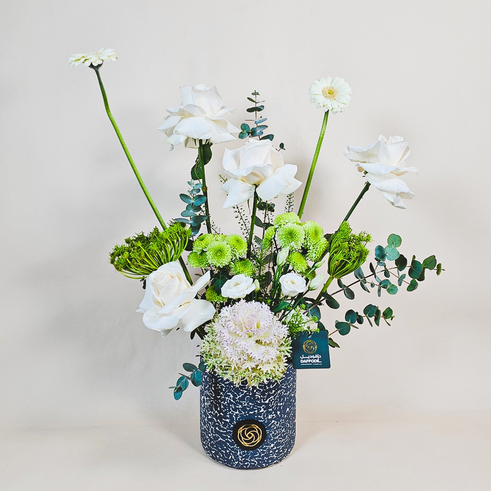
the spiky green flower at pixel x=149, y=250 size along longest axis:
4.4 inches
width of the flower arrangement at pixel x=266, y=246 in scene:
20.1 inches
width of the hanging gift tag at pixel x=310, y=350 in scene:
2.1 inches
distance camera to the spiky green flower at pixel x=149, y=250:
42.8 inches
object width the dark blue speckled vase at pixel x=248, y=421:
5.2 inches
depth to the hanging gift tag at pixel x=310, y=350:
44.3 inches
